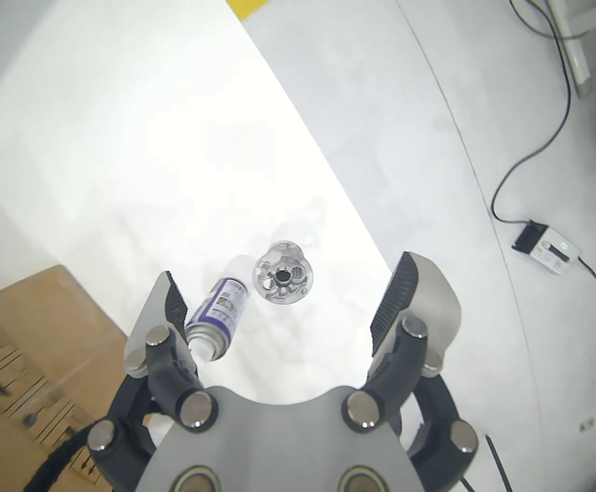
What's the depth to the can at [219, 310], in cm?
It's 20.3 centimetres away.
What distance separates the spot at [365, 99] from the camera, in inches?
Roughly 28.9 inches.
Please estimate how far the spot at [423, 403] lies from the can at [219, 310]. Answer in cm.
roughly 17.2 centimetres
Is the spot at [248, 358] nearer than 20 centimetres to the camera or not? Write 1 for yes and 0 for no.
0
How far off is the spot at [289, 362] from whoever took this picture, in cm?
Close to 31.8 centimetres.
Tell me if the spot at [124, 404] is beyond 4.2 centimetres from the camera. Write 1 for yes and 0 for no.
1
